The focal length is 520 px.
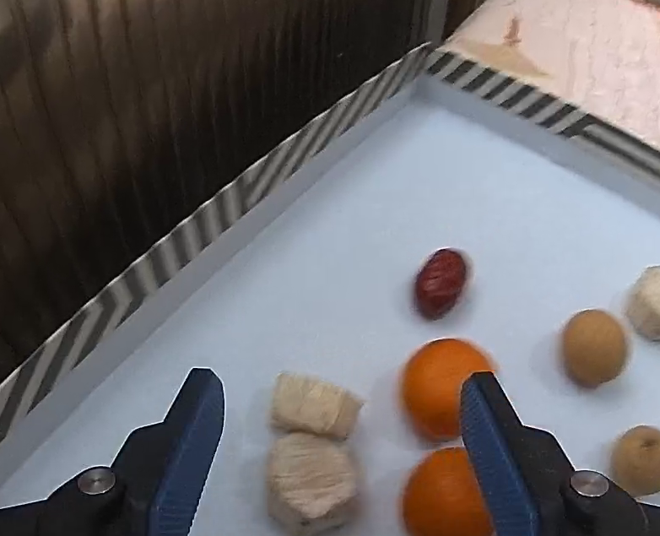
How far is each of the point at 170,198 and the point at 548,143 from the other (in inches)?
10.30

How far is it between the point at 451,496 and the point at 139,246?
11.65 inches

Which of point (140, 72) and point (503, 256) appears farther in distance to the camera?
point (140, 72)

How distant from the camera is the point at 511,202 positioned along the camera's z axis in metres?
0.238

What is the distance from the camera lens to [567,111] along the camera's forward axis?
9.44 inches

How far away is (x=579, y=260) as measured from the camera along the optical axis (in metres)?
0.217

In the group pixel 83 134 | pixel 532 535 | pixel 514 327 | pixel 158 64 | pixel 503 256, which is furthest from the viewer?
pixel 158 64

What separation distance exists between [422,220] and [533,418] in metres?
0.099

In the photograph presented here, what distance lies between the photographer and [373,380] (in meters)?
0.178

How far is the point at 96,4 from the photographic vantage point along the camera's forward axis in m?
0.230

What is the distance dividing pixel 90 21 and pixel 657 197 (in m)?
0.313

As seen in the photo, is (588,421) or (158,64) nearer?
(588,421)

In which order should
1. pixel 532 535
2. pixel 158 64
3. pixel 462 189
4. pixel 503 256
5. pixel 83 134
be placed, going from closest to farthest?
1. pixel 532 535
2. pixel 503 256
3. pixel 462 189
4. pixel 83 134
5. pixel 158 64

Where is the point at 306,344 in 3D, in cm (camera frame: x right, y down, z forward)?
(-0.8, 2.8, 18.6)

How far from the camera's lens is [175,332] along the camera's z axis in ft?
0.608

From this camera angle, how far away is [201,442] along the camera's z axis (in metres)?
0.102

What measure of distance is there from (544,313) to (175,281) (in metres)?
0.144

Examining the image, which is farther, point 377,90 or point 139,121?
point 139,121

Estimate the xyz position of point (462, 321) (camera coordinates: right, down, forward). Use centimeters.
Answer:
(5.1, 2.0, 19.5)

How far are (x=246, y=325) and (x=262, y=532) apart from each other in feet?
0.249

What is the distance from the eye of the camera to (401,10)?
0.614m

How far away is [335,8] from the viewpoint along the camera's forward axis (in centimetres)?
47.0

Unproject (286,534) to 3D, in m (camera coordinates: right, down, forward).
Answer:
(-0.013, 0.081, 0.143)
